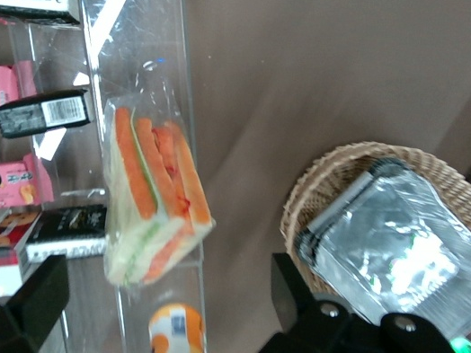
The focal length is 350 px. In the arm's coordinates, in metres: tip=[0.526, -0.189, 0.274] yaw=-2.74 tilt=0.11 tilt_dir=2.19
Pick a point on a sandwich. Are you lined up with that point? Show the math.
Sandwich: at (155, 195)
Where the gripper would land: (175, 225)
Offset right in the picture ≈ -0.011 m
Offset up in the picture ≈ 0.012 m
Picture right, in the arm's axes = (cos(yaw), sin(yaw)) = (cos(-2.74), sin(-2.74)) = (-0.920, -0.391)
Picture up, in the arm's axes = (-sin(yaw), cos(yaw)) = (0.391, -0.920)
Move = offset right × picture right + offset up × picture up = -0.011 × (-0.920, -0.391) + 0.012 × (0.391, -0.920) = (0.015, -0.007) m
Goal = tip + move = (0.526, -0.189) + (0.015, -0.007) = (0.541, -0.196) m
Length of the move = √(0.015² + (-0.007)²) = 0.017 m
Lined up (within 0.02 m)? 0.017 < 0.02, so yes
